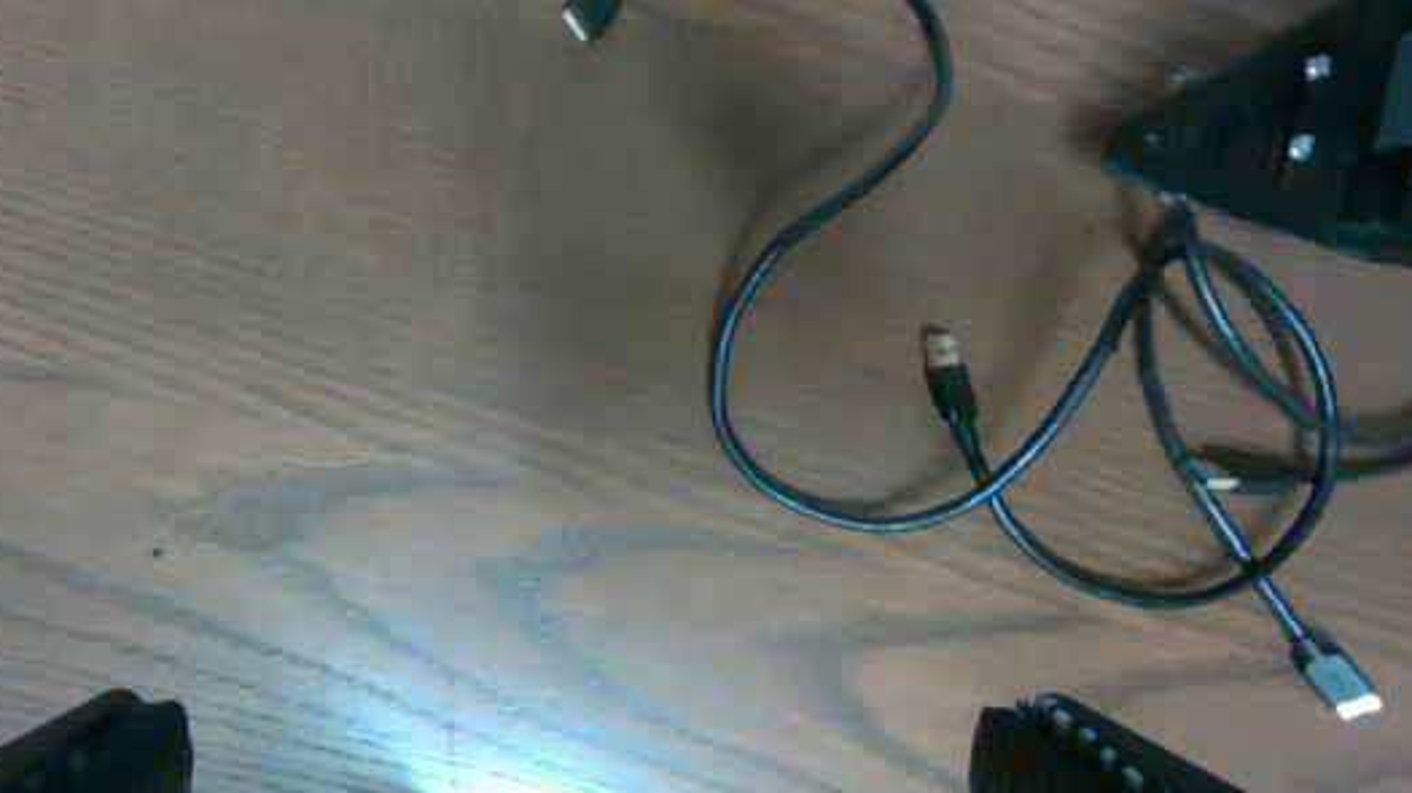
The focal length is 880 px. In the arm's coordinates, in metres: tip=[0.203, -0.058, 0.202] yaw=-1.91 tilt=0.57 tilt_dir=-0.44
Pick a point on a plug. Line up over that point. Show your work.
Plug: at (1321, 662)
Going straight down, the gripper lands at: (545, 602)
Offset right in the image ≈ 0.283 m
Offset up in the image ≈ -0.021 m
Image right, in the arm's axes = (cos(yaw), sin(yaw)) = (cos(-1.91), sin(-1.91)) = (-0.333, -0.943)
Image up, in the arm's axes = (-sin(yaw), cos(yaw)) = (0.943, -0.333)
Move = offset right × image right + offset up × image up = 0.283 × (-0.333, -0.943) + (-0.021) × (0.943, -0.333) = (-0.114, -0.260) m
Goal = tip + move = (0.203, -0.058) + (-0.114, -0.260) = (0.089, -0.318) m
Distance to move = √((-0.114)² + (-0.260)²) = 0.284 m
Lined up before moving (within 0.02 m)? 0.284 ≥ 0.02, so no
